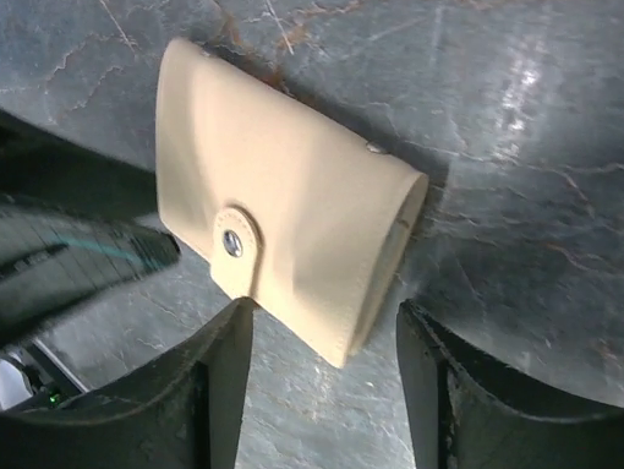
How far apart are the spot at (x=417, y=333) and the spot at (x=493, y=296) in real space, point to point? Measure in millimeters. Return JSON. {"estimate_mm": 32}
Tell me the distance from the camera to the spot at (x=64, y=98). Measure in millimeters. Return JSON. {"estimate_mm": 264}
The spot at (x=580, y=289) — depth? Measure in millimeters. Return JSON. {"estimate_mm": 114}
Can you estimate how far the spot at (x=580, y=289) is from the spot at (x=64, y=98)? Measure in millimeters. Return JSON. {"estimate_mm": 264}
